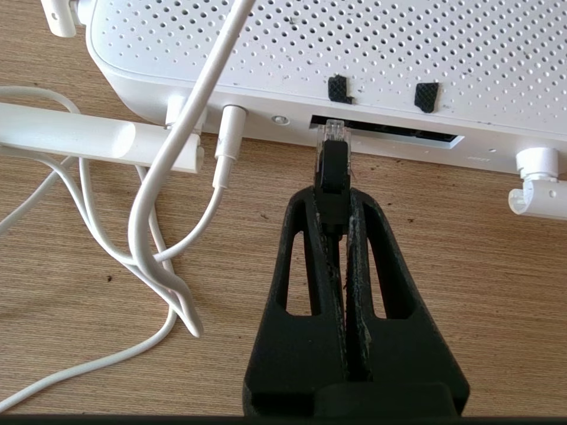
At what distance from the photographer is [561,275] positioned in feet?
0.488

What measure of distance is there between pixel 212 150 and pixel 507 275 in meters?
0.128

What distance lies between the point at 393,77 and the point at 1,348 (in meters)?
0.163

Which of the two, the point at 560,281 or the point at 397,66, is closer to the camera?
the point at 397,66

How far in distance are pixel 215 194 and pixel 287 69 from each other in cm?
4.7

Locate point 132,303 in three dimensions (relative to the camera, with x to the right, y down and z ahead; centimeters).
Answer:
(-5.4, 3.3, 14.0)

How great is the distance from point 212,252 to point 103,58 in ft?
0.245

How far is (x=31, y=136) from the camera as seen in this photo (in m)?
0.129

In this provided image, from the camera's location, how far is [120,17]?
128 millimetres

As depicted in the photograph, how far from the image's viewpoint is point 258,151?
157mm

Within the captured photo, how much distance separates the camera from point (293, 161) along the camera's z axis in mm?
156

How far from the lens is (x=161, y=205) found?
5.90 inches

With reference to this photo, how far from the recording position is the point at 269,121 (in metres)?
0.141

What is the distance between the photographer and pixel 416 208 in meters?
0.154

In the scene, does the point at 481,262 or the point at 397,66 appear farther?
the point at 481,262

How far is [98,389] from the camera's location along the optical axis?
13.2 cm

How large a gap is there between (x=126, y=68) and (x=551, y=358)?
185 millimetres

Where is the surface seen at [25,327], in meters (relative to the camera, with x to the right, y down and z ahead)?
(-0.090, 0.040, 0.136)

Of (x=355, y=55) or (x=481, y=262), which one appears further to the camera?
(x=481, y=262)

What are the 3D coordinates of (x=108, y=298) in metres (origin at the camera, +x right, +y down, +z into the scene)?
(-0.063, 0.031, 0.140)
